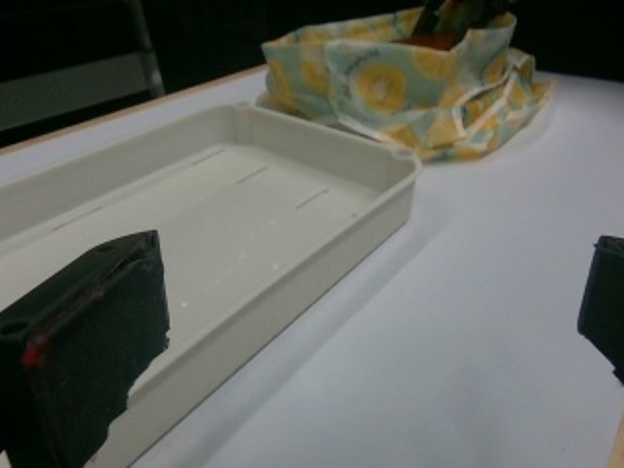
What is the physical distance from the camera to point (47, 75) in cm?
163.5

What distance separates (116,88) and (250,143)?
67.27 inches

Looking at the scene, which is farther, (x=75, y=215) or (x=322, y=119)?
(x=322, y=119)

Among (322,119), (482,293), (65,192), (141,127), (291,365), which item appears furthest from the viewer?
(141,127)

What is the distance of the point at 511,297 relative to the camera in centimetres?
22.4

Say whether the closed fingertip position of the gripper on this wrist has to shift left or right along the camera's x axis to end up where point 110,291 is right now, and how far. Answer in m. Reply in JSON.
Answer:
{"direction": "left", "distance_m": 0.048}

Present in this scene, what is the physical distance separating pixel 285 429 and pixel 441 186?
0.715ft

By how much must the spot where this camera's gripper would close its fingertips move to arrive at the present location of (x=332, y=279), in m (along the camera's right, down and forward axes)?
(-0.004, 0.018, 0.121)

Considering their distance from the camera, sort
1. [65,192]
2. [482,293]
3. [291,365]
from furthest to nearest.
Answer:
[65,192] → [482,293] → [291,365]

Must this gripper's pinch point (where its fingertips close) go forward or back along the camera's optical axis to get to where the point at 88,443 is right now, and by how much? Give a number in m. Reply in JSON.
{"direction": "back", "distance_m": 0.047}

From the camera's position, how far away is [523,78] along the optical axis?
1.512ft

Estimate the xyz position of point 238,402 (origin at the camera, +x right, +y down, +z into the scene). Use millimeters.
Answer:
(-31, 73, 185)

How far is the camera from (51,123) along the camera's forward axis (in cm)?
170.9

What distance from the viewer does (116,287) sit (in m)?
0.072

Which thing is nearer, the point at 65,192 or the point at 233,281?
the point at 233,281

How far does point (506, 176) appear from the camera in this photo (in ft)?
1.079

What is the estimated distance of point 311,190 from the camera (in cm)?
31.9

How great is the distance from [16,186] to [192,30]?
5.622 ft

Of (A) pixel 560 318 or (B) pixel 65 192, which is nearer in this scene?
(A) pixel 560 318

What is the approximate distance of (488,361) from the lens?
0.192m

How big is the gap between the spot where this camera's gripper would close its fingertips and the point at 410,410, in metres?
0.096

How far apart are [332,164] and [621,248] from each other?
25.8 centimetres

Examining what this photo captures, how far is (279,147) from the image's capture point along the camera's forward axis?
357 millimetres

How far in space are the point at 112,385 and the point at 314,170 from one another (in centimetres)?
28.0

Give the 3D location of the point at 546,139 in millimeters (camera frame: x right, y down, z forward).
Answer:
(218, -88, 379)

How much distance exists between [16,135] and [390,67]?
1.782 meters

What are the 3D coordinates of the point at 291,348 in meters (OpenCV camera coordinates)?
(-0.010, 0.056, 0.207)
